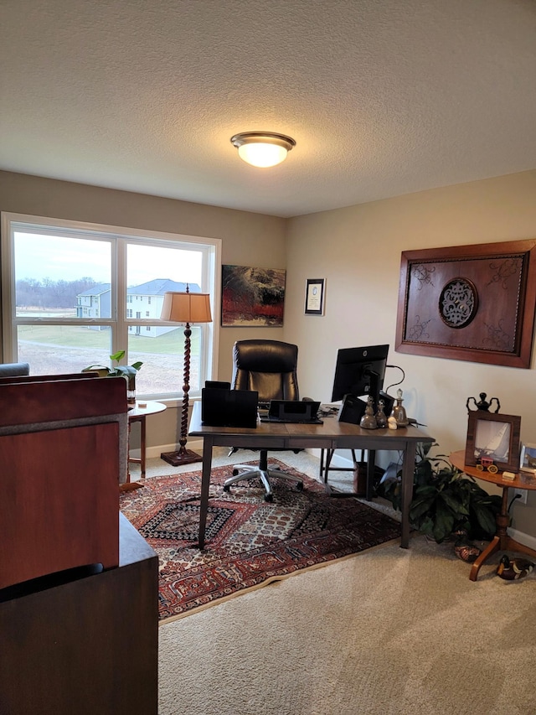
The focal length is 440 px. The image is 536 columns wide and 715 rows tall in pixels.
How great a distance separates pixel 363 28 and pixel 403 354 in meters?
2.65

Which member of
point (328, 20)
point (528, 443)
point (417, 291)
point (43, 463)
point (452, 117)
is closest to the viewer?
point (43, 463)

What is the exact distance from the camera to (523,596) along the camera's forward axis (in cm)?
242

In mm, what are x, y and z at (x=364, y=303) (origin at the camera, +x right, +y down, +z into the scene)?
(898, -505, 4098)

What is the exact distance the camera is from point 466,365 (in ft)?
10.7

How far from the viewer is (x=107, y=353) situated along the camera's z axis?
4172mm

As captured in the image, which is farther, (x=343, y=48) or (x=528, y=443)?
(x=528, y=443)

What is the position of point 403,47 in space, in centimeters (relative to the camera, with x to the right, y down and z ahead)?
(48, -111, 158)

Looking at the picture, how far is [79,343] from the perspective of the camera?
4012 millimetres

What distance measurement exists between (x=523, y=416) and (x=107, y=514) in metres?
2.88

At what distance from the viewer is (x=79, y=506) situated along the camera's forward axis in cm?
86

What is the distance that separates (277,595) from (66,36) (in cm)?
265

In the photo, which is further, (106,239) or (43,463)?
(106,239)

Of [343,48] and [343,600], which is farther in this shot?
[343,600]

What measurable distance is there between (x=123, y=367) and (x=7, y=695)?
2913 mm

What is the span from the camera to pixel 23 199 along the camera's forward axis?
3.52 metres

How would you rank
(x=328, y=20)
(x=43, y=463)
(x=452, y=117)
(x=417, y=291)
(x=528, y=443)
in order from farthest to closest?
(x=417, y=291) > (x=528, y=443) > (x=452, y=117) > (x=328, y=20) > (x=43, y=463)

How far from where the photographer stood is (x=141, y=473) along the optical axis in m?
3.82

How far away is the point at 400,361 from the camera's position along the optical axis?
3783 mm

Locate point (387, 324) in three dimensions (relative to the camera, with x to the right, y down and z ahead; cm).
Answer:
(105, -29, 388)

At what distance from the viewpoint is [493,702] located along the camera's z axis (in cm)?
173

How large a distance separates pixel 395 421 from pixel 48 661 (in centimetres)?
250

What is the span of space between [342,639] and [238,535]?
1052 millimetres
